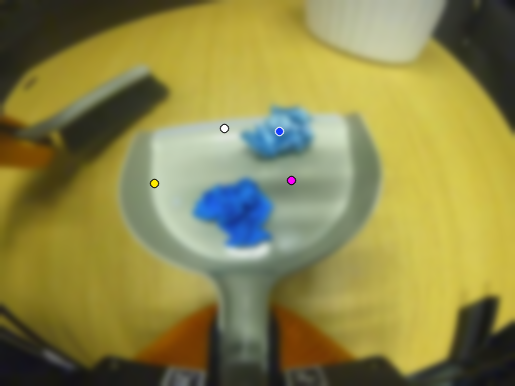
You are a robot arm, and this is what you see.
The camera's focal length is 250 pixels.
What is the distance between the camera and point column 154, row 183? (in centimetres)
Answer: About 19.8 cm
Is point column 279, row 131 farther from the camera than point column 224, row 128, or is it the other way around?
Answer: Point column 224, row 128
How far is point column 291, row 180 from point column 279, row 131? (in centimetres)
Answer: About 4.3 cm
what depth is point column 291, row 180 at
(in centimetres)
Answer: About 19.2 cm
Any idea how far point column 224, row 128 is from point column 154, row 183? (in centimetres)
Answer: About 8.1 cm
